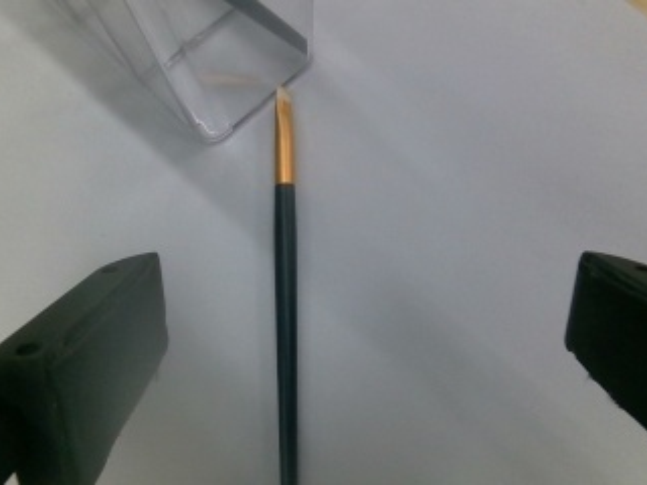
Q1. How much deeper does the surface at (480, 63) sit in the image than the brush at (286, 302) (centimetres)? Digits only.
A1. 3

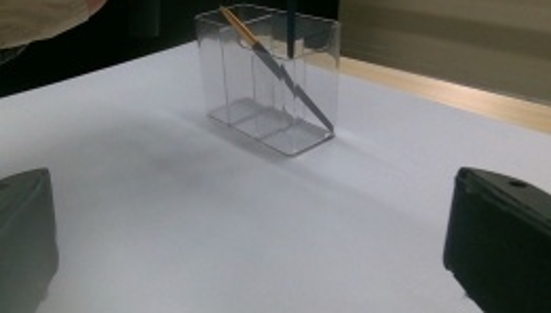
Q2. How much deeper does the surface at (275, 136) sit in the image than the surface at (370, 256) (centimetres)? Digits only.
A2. 11

